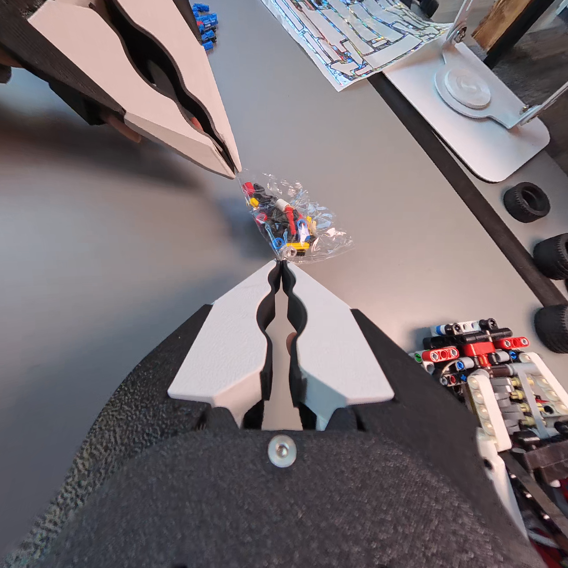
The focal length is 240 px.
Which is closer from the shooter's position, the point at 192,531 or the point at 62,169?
the point at 192,531

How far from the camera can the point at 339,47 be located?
276 mm

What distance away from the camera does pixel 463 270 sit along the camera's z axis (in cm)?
22.2

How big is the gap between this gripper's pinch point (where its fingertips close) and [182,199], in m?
0.10

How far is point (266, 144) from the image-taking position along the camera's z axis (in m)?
0.22

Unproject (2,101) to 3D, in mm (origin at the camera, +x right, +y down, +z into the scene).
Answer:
(-213, -138, 180)

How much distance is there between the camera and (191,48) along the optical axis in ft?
0.42

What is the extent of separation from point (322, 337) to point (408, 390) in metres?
0.03

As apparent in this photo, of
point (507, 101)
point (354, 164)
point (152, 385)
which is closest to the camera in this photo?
point (152, 385)

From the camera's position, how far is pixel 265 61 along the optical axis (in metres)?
0.25

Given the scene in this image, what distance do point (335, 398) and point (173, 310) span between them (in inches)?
5.24

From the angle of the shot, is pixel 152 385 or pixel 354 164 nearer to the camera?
pixel 152 385

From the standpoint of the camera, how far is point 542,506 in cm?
11.4

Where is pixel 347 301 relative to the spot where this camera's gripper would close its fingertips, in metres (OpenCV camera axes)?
(0.051, 0.028, 0.038)

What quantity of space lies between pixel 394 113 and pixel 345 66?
0.249ft

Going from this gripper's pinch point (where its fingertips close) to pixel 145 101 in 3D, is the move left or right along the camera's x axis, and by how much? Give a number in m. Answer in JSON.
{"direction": "left", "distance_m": 0.071}

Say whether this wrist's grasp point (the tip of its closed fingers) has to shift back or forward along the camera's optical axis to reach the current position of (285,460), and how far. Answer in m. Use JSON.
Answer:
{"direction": "back", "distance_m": 0.101}

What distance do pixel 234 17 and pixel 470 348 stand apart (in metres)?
0.39

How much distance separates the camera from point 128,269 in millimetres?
165

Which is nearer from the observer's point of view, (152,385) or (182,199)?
(152,385)

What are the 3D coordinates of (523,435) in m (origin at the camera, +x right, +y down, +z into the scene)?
(0.136, 0.086, 0.135)

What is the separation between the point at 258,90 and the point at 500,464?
1.108 ft

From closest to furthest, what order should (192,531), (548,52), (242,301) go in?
(192,531) → (242,301) → (548,52)

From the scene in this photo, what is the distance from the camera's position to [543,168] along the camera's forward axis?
0.29 metres

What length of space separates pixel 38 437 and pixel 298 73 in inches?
14.36

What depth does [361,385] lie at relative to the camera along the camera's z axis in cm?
6.7

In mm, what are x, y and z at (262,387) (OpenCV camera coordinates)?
(-6, 32, 73)
